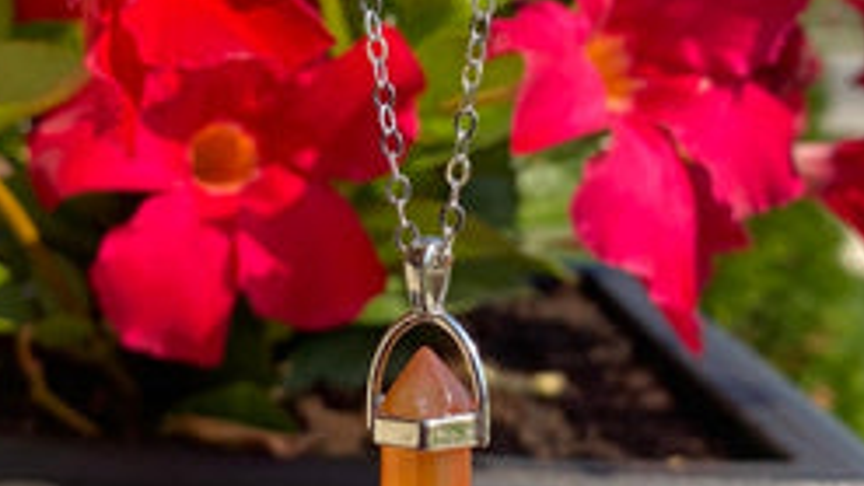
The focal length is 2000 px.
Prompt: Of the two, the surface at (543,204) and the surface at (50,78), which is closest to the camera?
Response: The surface at (50,78).

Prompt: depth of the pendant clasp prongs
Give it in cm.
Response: About 19.9cm.

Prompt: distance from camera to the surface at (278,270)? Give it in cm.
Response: About 20.5cm.

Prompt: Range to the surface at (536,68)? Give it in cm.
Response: About 20.4cm.

